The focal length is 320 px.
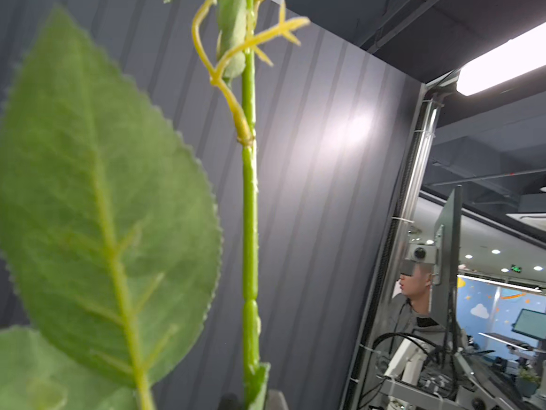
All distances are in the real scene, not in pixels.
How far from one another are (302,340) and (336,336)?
82 millimetres

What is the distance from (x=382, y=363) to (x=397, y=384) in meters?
0.044

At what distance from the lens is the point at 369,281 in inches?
27.70

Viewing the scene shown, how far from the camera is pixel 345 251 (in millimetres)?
683

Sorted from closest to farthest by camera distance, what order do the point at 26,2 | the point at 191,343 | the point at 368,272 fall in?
the point at 191,343, the point at 26,2, the point at 368,272

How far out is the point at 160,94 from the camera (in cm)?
55.6

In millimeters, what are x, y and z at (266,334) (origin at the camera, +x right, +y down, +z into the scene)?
(-15, 241, 610)

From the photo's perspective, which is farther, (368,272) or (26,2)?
(368,272)

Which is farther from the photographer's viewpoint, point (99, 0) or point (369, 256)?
point (369, 256)

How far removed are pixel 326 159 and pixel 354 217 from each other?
0.428 ft

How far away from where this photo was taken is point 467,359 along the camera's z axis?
23.45 inches

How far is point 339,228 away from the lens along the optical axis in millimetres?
677

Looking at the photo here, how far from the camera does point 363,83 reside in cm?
70.0

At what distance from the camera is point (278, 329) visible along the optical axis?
62.0 cm

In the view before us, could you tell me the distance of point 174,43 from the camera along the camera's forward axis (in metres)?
0.568

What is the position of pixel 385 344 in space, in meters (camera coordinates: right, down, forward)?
(0.237, 0.281, 0.679)

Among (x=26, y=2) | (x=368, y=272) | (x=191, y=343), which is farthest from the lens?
(x=368, y=272)

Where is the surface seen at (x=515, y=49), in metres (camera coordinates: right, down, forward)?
(0.377, -0.225, 0.548)

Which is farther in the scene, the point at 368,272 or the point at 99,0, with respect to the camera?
the point at 368,272

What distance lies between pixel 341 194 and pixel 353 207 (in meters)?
0.039

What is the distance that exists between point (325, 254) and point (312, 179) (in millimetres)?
148

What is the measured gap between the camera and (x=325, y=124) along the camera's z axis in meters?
0.669

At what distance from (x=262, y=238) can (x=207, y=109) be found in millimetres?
246
